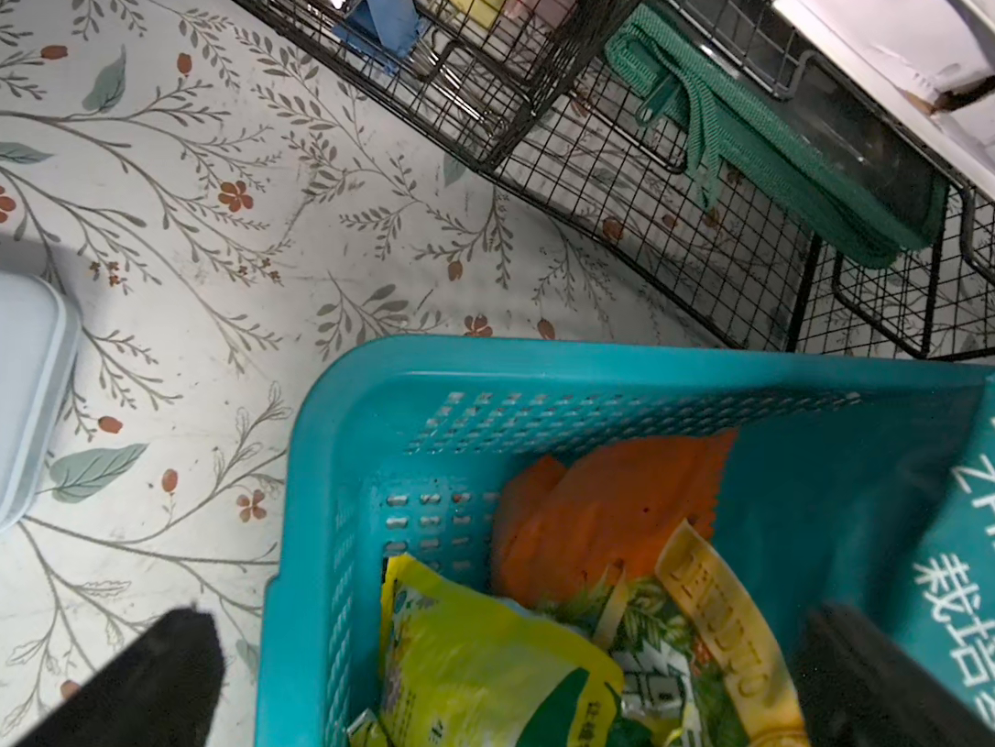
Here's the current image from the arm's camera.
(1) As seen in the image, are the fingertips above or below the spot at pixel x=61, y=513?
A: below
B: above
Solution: A
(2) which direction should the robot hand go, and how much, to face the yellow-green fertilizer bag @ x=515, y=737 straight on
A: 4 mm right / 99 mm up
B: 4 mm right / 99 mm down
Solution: B
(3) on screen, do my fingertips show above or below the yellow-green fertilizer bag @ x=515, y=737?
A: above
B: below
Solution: A
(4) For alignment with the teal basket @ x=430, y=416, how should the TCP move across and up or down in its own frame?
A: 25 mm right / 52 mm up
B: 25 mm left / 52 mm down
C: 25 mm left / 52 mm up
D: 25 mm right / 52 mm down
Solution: B
